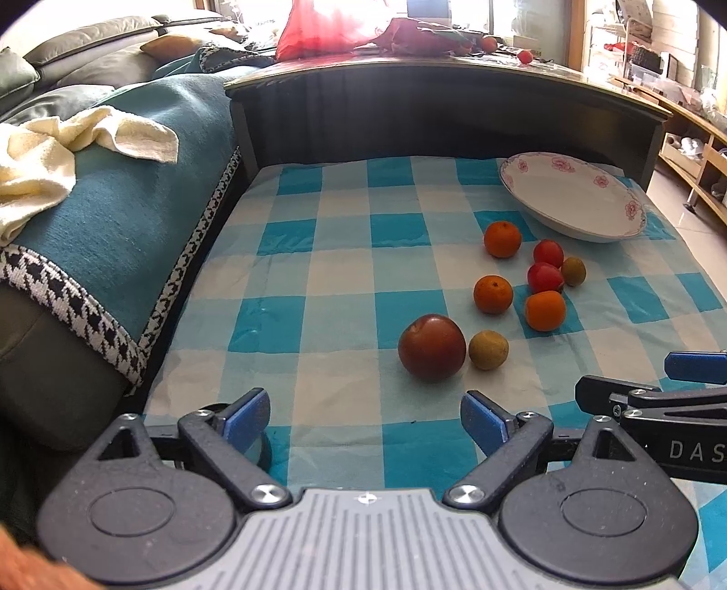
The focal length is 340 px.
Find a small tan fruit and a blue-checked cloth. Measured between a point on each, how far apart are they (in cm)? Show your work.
Small tan fruit: at (489, 349), depth ≈ 20.8 cm
Blue-checked cloth: at (336, 282), depth ≈ 28.2 cm
Difference across the image ≈ 11.6 cm
Depth difference = 28.2 - 20.8 = 7.4 cm
Distance = √(difference across the image² + depth difference²) = √(11.6² + 7.4²) = 13.8 cm
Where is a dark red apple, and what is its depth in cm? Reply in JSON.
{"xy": [432, 347], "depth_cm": 19.7}
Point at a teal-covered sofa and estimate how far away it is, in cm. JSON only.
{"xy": [113, 218], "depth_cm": 18.6}
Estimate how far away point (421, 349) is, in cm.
19.8
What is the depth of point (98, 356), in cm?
17.3
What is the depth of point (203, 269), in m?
0.302
